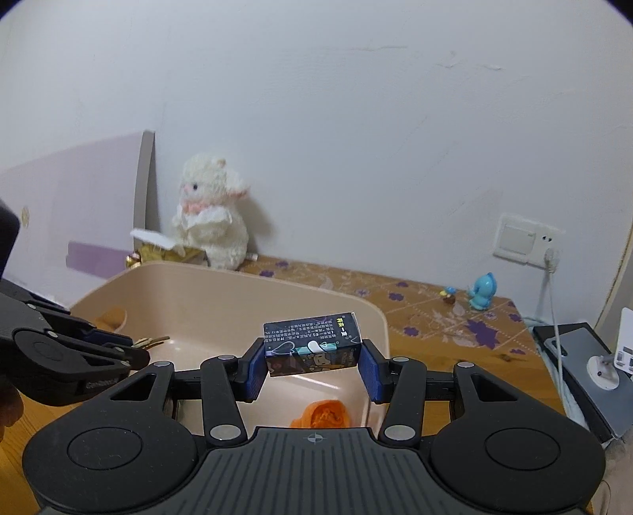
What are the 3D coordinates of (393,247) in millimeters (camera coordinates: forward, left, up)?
(573, -154, 62)

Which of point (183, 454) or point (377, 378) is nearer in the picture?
point (183, 454)

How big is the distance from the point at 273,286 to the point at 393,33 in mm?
499

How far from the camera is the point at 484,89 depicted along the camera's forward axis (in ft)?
1.288

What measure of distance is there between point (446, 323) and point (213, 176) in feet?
1.593

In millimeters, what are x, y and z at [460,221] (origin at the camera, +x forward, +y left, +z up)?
(516, -281, 111)

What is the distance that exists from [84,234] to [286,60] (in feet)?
2.275

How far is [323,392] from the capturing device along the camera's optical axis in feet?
1.031

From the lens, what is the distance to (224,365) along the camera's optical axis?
0.316 feet

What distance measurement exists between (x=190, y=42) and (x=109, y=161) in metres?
0.354

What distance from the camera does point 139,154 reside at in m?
0.554

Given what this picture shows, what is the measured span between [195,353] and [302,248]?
34.0 cm

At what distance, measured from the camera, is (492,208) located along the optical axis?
19.20 inches

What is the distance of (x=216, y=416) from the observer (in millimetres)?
63

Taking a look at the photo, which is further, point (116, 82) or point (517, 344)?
point (116, 82)

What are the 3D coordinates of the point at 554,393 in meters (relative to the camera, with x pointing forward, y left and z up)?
(0.300, -0.346, -0.166)

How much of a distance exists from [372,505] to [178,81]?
74.9 centimetres

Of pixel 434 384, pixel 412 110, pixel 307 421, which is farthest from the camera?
pixel 412 110

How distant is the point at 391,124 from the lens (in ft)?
1.550

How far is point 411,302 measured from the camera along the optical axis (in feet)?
1.681

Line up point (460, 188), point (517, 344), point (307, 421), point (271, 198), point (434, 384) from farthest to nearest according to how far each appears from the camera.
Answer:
1. point (271, 198)
2. point (460, 188)
3. point (517, 344)
4. point (307, 421)
5. point (434, 384)

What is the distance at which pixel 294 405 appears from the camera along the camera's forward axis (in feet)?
0.972
